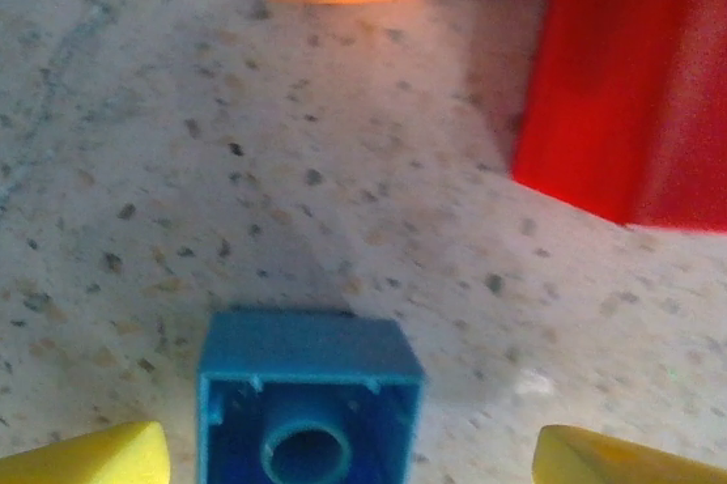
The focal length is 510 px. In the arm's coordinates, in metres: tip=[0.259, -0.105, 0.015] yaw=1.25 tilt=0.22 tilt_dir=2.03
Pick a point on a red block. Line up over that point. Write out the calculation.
Red block: pixel (643, 127)
Going straight down, the gripper lands at: (349, 450)
Gap right in the image ≈ 0.029 m
Gap up in the image ≈ 0.058 m
Image right, in the arm's axes = (cos(yaw), sin(yaw)) = (cos(1.25), sin(1.25)) = (0.315, 0.949)
Image up, in the arm's axes = (-sin(yaw), cos(yaw)) = (-0.949, 0.315)
Move = gap right · image right + gap up · image up = 0.029 · (0.315, 0.949) + 0.058 · (-0.949, 0.315) = (-0.046, 0.046) m
Target = tip + move = (0.259, -0.105) + (-0.046, 0.046) = (0.213, -0.059) m
Length of the move = √((-0.046)² + 0.046²) = 0.065 m
Lined up to begin with (within 0.02 m)? 0.065 ≥ 0.02, so no
